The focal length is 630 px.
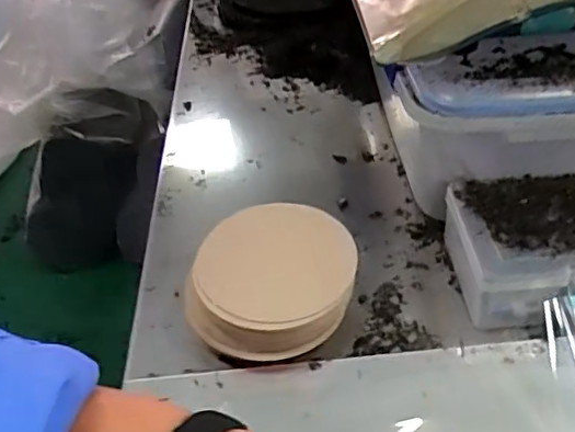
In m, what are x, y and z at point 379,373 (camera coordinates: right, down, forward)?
(0.079, 0.134, 0.539)

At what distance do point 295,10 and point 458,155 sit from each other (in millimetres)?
511

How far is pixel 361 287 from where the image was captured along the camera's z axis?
60.5cm

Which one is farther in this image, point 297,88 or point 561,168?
point 297,88

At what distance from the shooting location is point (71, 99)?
1255 millimetres

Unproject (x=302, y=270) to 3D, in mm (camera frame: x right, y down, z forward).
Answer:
(13, 46, 533)

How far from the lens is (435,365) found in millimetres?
538

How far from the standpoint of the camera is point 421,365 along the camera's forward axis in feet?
1.771

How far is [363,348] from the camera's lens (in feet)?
1.830

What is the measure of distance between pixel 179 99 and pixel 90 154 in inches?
20.44

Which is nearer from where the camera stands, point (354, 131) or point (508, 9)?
point (508, 9)

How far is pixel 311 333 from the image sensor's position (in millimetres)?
523

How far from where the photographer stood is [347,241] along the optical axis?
0.550 m

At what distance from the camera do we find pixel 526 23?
0.569 m

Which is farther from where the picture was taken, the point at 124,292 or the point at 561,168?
the point at 124,292

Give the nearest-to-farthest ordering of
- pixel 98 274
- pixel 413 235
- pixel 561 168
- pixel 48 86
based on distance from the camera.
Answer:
pixel 561 168, pixel 413 235, pixel 48 86, pixel 98 274

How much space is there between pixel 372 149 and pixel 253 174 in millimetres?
150

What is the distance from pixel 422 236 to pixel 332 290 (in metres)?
0.179

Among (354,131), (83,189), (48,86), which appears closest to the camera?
(354,131)

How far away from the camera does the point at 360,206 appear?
697mm

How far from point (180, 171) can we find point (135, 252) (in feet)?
2.752

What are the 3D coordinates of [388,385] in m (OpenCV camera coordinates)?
(0.084, 0.142, 0.529)

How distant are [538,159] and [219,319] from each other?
0.328 meters
